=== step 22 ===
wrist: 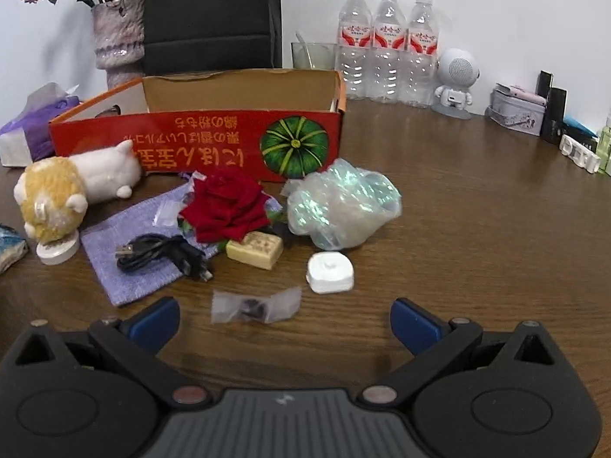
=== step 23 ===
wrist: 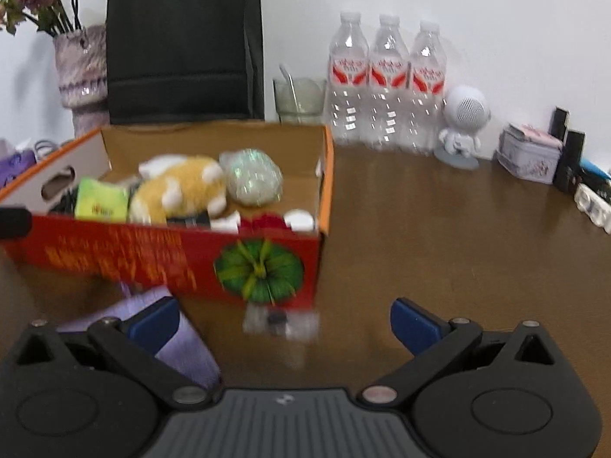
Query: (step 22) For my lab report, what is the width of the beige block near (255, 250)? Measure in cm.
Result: 2.4 cm
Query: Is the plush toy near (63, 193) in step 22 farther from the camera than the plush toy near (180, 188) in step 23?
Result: no
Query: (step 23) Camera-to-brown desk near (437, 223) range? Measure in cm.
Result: 32.7 cm
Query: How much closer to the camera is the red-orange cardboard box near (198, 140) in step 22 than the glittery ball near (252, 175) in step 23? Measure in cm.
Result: 4.4 cm
